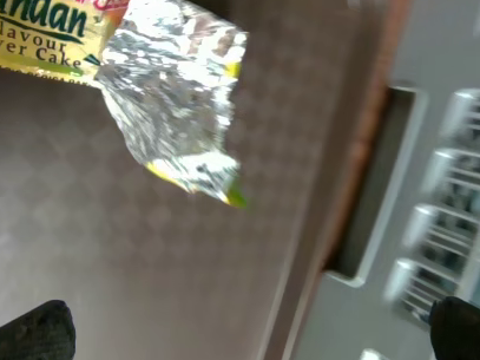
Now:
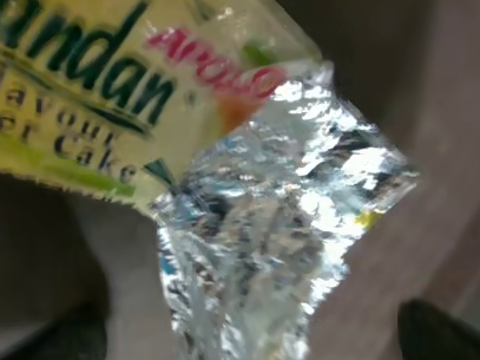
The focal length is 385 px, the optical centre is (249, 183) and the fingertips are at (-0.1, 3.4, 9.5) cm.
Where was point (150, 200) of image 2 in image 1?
[93, 76]
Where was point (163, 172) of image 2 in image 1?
[95, 61]
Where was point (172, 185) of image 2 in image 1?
[101, 67]
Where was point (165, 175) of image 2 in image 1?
[96, 62]
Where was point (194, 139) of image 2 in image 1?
[104, 40]
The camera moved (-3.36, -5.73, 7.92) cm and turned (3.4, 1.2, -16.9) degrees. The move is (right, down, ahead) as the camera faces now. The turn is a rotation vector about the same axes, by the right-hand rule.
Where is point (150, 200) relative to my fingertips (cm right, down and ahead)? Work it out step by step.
In image 1: (93, 76)
Lens distortion: small
Corrected for the turn = (93, 76) rotated by (-3.4, -1.2, 16.9) degrees = (121, 58)
Parallax in y = 58 - 200 = -142 px
Pixels from centre = 58 - 183 = -125 px
Depth = (focal length * move down - pixels from centre * move ahead) / parallax = (385 * (-5.73) - (-125) * 7.92) / (-142) = (-2206.05 - (-990)) / (-142) = -1216.05 / (-142) = 8.6 cm
Right of the camera = (x - centre x) * depth / focal length = (150 - 249) * 8.6 / 385 = -2.2 cm
Down from the camera = (y - centre y) * depth / focal length = (200 - 183) * 8.6 / 385 = 0.4 cm
Offset = (right, down, depth) - fingertips = (-2.2, 0.4, 8.6) - (-0.1, 3.4, 9.5) = (-2.1, -3.0, -0.9) cm
Would closing now pinch that exact spot? no
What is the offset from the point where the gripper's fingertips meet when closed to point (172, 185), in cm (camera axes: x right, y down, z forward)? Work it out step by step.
In image 1: (101, 67)
Lens distortion: small
Corrected for the turn = (101, 67) rotated by (-3.4, -1.2, 16.9) degrees = (131, 52)
Parallax in y = 52 - 185 = -133 px
Pixels from centre = 52 - 183 = -131 px
Depth = (focal length * move down - pixels from centre * move ahead) / parallax = (385 * (-5.73) - (-131) * 7.92) / (-133) = (-2206.05 - (-1037.52)) / (-133) = -1168.53 / (-133) = 8.8 cm
Right of the camera = (x - centre x) * depth / focal length = (172 - 249) * 8.8 / 385 = -1.8 cm
Down from the camera = (y - centre y) * depth / focal length = (185 - 183) * 8.8 / 385 = 0.0 cm
Offset = (right, down, depth) - fingertips = (-1.8, 0.0, 8.8) - (-0.1, 3.4, 9.5) = (-1.7, -3.4, -0.7) cm
Would closing now pinch that exact spot? no
